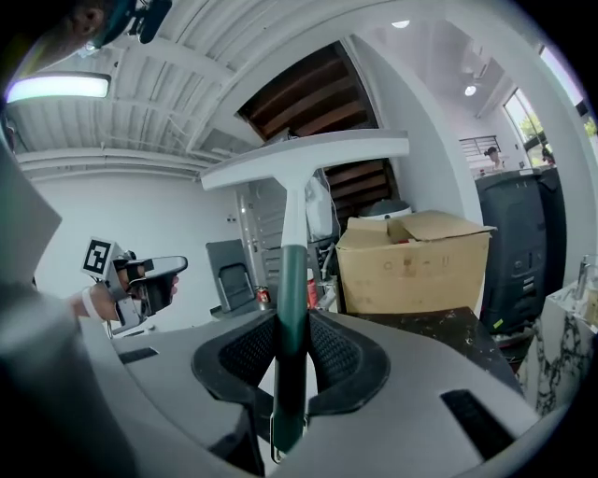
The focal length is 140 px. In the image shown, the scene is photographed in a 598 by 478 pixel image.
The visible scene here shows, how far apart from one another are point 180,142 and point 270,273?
217.5cm

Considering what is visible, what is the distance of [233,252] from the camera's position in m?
2.235

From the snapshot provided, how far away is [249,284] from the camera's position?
2349mm

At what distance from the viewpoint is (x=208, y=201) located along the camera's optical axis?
85.41 inches

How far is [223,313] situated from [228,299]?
0.752 ft

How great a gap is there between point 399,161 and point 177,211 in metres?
3.055

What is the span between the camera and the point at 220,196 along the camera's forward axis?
2.381m

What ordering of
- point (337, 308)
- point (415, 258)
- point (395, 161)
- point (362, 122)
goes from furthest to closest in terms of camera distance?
point (395, 161) > point (362, 122) > point (337, 308) > point (415, 258)

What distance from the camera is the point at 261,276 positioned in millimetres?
2825

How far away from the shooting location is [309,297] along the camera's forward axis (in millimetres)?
520

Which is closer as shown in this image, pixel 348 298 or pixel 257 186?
pixel 348 298

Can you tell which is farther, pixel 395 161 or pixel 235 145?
pixel 235 145

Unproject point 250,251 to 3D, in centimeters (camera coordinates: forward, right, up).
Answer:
(271.9, -91.2, -24.3)

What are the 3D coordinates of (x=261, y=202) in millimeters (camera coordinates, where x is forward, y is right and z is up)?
(1075, -282, 294)

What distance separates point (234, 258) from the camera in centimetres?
224.1

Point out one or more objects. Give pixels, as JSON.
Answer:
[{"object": "dark green handle", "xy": [291, 308]}, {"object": "squeegee", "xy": [296, 163]}]

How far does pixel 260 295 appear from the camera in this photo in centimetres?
144.4

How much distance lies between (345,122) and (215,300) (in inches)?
119.51
